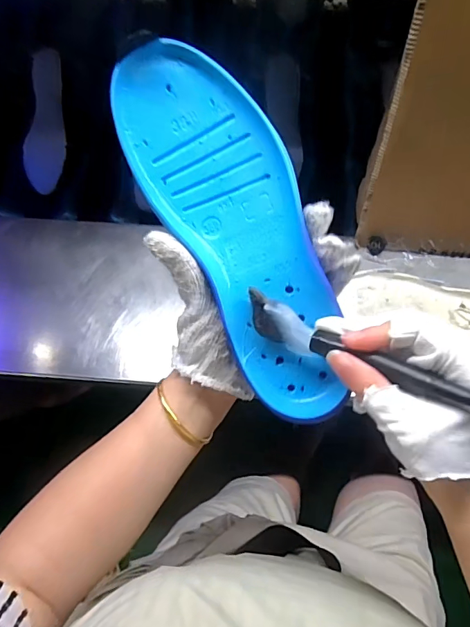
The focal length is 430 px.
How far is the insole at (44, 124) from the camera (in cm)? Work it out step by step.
Opposite edges: (44, 49), (44, 195)
Actual span ≈ 24.1 cm
Apparent span = 195 - 49 = 146 px
Depth = focal length × actual span / apparent span = 430 × 24.1 / 146 = 71.0 cm
